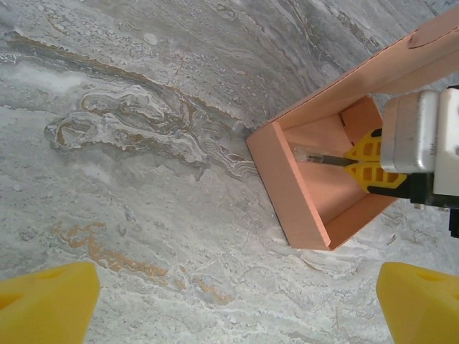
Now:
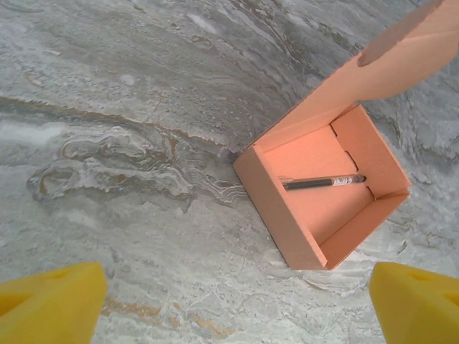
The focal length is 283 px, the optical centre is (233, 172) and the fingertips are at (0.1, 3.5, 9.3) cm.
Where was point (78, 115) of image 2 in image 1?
[99, 67]
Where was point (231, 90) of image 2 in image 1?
[250, 66]
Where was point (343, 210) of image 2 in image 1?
[342, 198]
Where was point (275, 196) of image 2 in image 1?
[287, 173]
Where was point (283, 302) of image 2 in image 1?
[281, 277]
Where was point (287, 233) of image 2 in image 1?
[294, 211]
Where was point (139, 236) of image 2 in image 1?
[152, 197]
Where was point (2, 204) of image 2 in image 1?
[19, 148]
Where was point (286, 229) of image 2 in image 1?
[293, 208]
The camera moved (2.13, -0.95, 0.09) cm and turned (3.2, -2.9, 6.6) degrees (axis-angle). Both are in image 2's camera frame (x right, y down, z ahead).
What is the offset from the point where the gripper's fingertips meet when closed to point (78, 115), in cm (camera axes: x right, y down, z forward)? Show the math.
Match in image 1: (99, 67)
Lens distortion: small
Without the rotation = (99, 67) rotated by (-3.2, 2.9, -6.6) degrees = (108, 101)
Parallax in x = 108 - 78 = 30 px
Pixels from centre = 108 - 233 = -125 px
Depth = (focal length × move right - pixels from centre × move ahead) / parallax = (283 × 2.13 - (-125) × 0.09) / 30 = (602.79 - (-11.25)) / 30 = 614.04 / 30 = 20.5 cm
Right of the camera = (x - centre x) × depth / focal length = (78 - 233) × 20.5 / 283 = -11.2 cm
Down from the camera = (y - centre y) × depth / focal length = (115 - 172) × 20.5 / 283 = -4.1 cm
Offset = (right, down, depth) - fingertips = (-11.2, -4.1, 20.5) - (0.1, 3.5, 9.3) = (-11.3, -7.6, 11.2) cm
Between the fingers? no
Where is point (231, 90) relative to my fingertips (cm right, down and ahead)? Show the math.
Match in image 1: (250, 66)
Lens distortion: small
Without the rotation = (250, 66) rotated by (-3.2, 2.9, -6.6) degrees = (253, 81)
Parallax in x = 253 - 231 = 22 px
Pixels from centre = 253 - 233 = 20 px
Depth = (focal length × move right - pixels from centre × move ahead) / parallax = (283 × 2.13 - 20 × 0.09) / 22 = (602.79 - 1.8) / 22 = 600.99 / 22 = 27.3 cm
Right of the camera = (x - centre x) × depth / focal length = (231 - 233) × 27.3 / 283 = -0.2 cm
Down from the camera = (y - centre y) × depth / focal length = (90 - 172) × 27.3 / 283 = -7.9 cm
Offset = (right, down, depth) - fingertips = (-0.2, -7.9, 27.3) - (0.1, 3.5, 9.3) = (-0.3, -11.4, 18.0) cm
Between the fingers? no
